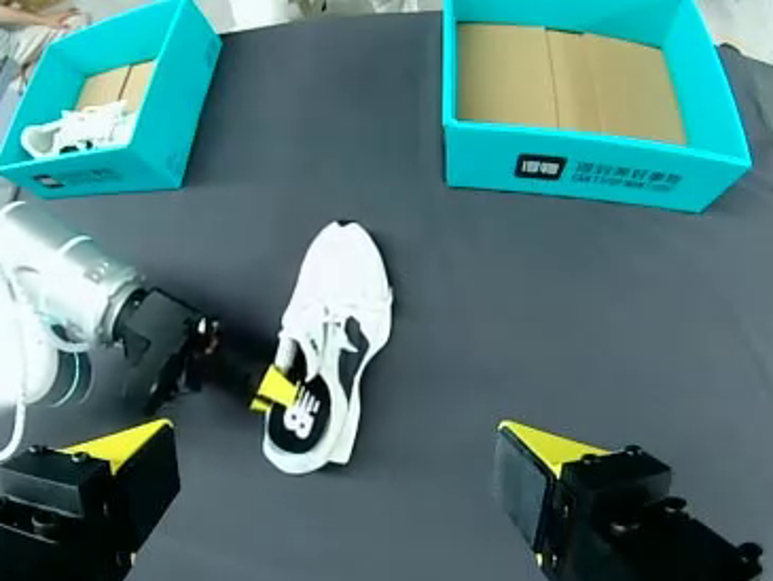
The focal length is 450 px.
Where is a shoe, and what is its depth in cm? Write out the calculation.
Position in the image: (335, 319)
Opposite edges: (288, 470), (365, 235)
Apparent size = √((365 − 288)² + (470 − 235)²) = 247 px
Physical size ≈ 27.3 cm
Depth = focal length × physical size / apparent size = 450 × 27.3 / 247 = 49.7 cm
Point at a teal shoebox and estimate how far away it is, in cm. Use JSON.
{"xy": [547, 111], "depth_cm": 54.0}
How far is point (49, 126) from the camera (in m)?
0.65
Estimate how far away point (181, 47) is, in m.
0.60
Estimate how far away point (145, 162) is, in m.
0.57
